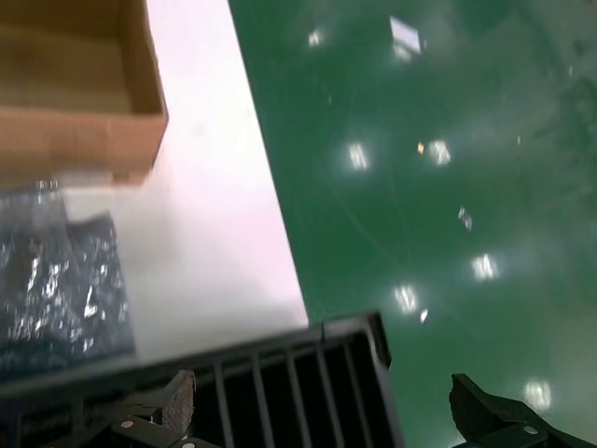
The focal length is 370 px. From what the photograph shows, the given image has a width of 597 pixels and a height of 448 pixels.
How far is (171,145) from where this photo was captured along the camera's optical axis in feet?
1.771

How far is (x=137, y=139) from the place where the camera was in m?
0.377

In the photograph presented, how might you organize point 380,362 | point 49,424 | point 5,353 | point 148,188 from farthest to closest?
point 148,188, point 380,362, point 5,353, point 49,424

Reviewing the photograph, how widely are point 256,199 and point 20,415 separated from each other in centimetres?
39.4

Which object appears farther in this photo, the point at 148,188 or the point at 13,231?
the point at 148,188

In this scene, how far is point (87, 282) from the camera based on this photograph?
15.18 inches

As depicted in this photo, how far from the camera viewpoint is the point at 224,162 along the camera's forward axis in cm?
57.6

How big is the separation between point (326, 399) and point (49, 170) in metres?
0.390

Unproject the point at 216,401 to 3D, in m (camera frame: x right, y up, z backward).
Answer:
(-0.079, -0.166, -0.345)

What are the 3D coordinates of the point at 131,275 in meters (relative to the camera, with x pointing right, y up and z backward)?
(-0.213, -0.062, -0.457)

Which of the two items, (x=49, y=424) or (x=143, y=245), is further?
(x=143, y=245)

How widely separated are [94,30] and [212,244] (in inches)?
13.45

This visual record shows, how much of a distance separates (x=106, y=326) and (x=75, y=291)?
0.161 ft

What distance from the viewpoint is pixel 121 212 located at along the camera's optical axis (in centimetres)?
47.5

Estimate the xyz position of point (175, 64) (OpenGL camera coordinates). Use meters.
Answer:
(-0.201, 0.261, -0.587)

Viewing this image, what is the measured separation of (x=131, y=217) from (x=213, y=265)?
0.413 ft

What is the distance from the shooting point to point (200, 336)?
0.477m

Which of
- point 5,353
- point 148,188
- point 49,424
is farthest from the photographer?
point 148,188

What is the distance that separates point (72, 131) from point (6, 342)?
0.202 meters

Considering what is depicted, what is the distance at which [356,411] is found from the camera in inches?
16.11

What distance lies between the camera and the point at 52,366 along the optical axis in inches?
14.07

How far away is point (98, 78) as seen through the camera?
1.674 ft

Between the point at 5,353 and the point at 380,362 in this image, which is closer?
the point at 5,353
